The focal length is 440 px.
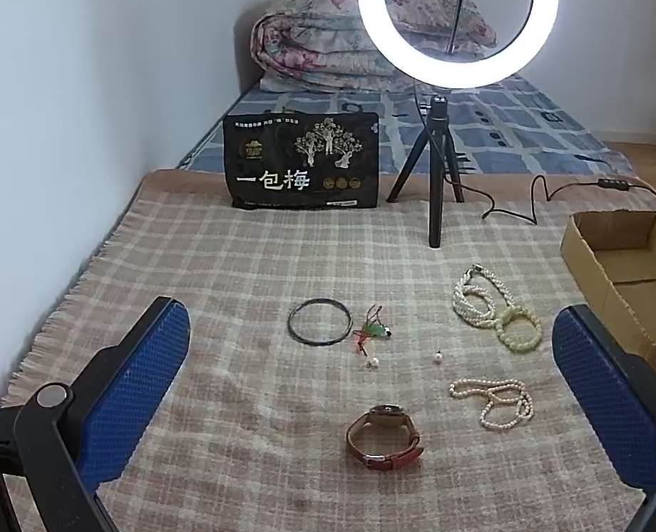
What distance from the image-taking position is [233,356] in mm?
441

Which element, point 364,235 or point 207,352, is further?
point 364,235

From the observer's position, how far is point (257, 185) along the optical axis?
656mm

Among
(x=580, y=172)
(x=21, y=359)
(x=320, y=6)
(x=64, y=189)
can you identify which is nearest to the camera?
(x=21, y=359)

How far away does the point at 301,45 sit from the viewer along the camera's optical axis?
116.0 cm

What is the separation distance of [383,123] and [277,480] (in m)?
0.88

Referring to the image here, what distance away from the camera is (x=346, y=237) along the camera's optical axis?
0.61 m

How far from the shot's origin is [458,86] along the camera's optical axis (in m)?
0.52

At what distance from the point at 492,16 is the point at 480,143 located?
0.96 m

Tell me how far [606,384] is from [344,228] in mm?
558

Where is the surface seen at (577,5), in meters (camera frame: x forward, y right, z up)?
(1.378, 1.049, 1.054)

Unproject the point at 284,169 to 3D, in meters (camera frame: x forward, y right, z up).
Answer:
(0.645, -0.067, 0.144)

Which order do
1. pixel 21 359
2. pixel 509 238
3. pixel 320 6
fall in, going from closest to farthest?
pixel 21 359 → pixel 509 238 → pixel 320 6

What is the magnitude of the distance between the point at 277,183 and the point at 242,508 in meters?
0.47

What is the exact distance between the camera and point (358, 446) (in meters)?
0.36

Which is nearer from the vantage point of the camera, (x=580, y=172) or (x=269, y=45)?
(x=580, y=172)

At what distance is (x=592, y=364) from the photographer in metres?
0.09

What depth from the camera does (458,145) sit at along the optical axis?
920 mm

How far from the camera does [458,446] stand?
35.0 centimetres

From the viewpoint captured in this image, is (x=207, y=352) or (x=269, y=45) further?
(x=269, y=45)

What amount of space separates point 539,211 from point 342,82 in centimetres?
80.1

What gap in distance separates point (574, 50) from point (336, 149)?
61.06 inches

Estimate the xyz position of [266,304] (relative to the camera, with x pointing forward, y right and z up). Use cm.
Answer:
(50.7, -7.1, -4.6)
